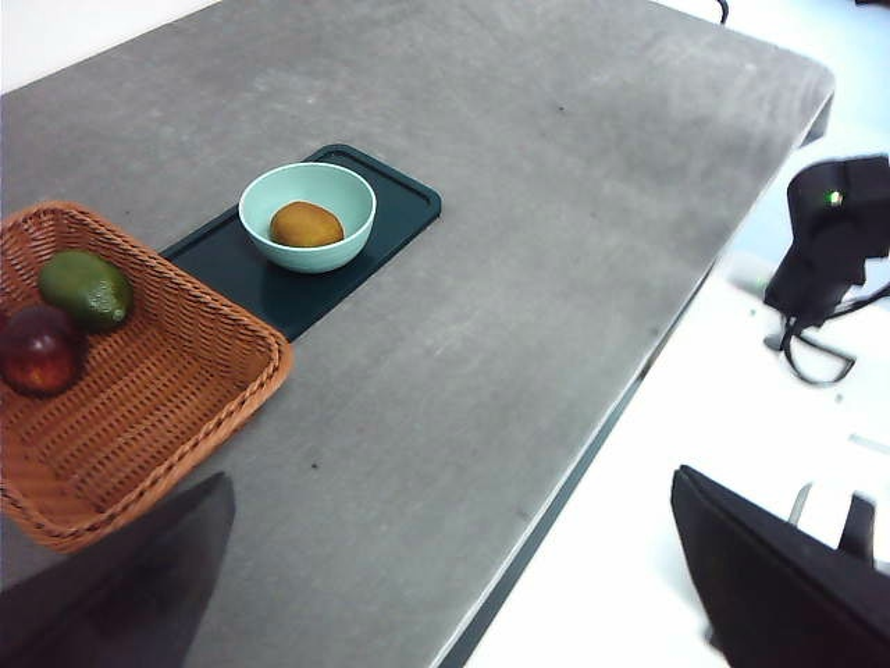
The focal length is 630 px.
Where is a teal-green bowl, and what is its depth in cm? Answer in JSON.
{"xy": [331, 187], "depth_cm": 60.9}
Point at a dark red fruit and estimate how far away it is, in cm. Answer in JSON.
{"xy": [42, 341], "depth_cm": 45.2}
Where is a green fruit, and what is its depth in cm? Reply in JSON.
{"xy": [81, 284], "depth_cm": 49.1}
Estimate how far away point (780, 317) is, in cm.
58.2
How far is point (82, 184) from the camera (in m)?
0.655
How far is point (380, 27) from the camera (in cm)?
89.4
